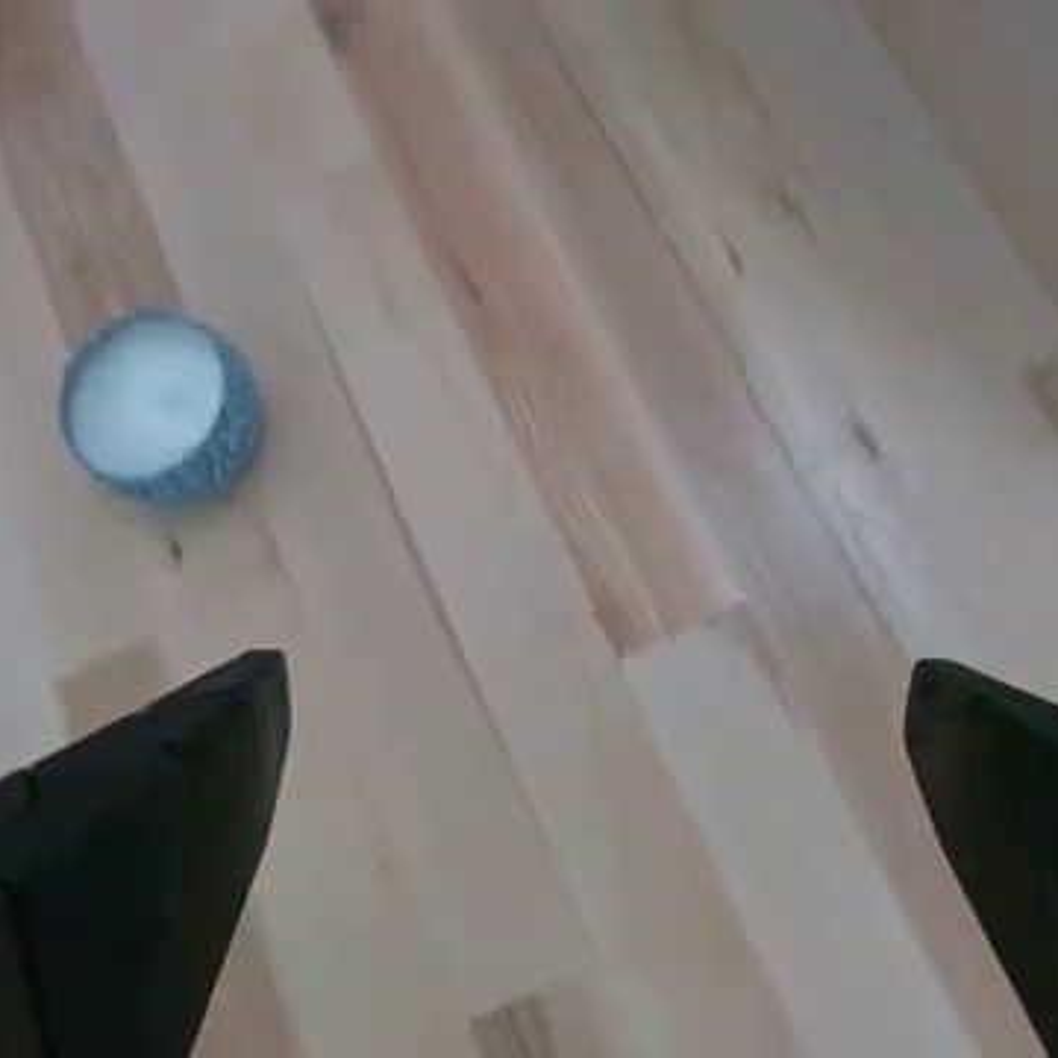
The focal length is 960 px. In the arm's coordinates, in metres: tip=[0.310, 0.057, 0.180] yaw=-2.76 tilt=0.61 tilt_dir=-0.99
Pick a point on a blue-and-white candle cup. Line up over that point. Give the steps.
Blue-and-white candle cup: pixel (163, 409)
Where the gripper would land: (634, 738)
Error right in the image ≈ -0.148 m
Error up in the image ≈ 0.104 m
Image right, in the arm's axes = (cos(yaw), sin(yaw)) = (cos(-2.76), sin(-2.76)) = (-0.928, -0.372)
Image up, in the arm's axes = (-sin(yaw), cos(yaw)) = (0.372, -0.928)
Move = error right × image right + error up × image up = -0.148 × (-0.928, -0.372) + 0.104 × (0.372, -0.928) = (0.176, -0.041) m
Goal = tip + move = (0.310, 0.057) + (0.176, -0.041) = (0.486, 0.016) m
Distance to move = √(0.176² + (-0.041)²) = 0.181 m
Already lined up (within 0.02 m)? 0.181 ≥ 0.02, so no
